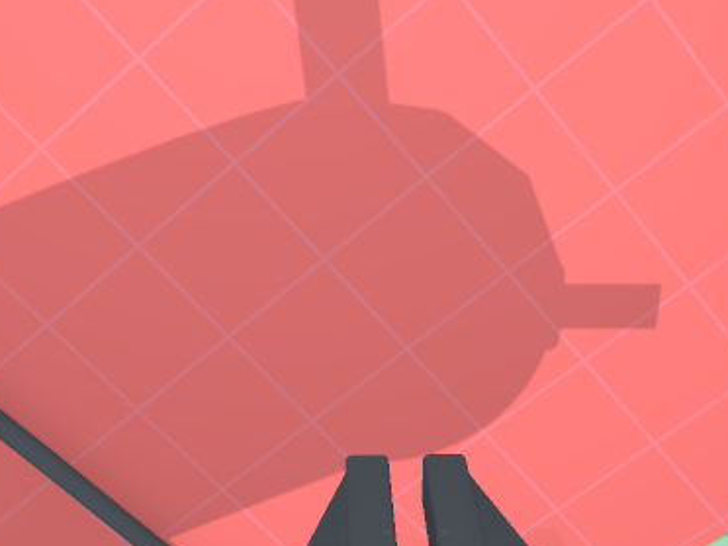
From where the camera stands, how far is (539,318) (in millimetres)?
174

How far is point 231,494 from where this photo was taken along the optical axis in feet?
0.619

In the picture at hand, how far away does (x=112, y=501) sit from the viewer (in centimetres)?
18.6

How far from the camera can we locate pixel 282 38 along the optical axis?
5.98 inches

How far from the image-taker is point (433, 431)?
0.603 ft

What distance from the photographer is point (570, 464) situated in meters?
0.188

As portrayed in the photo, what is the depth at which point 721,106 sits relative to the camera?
159mm
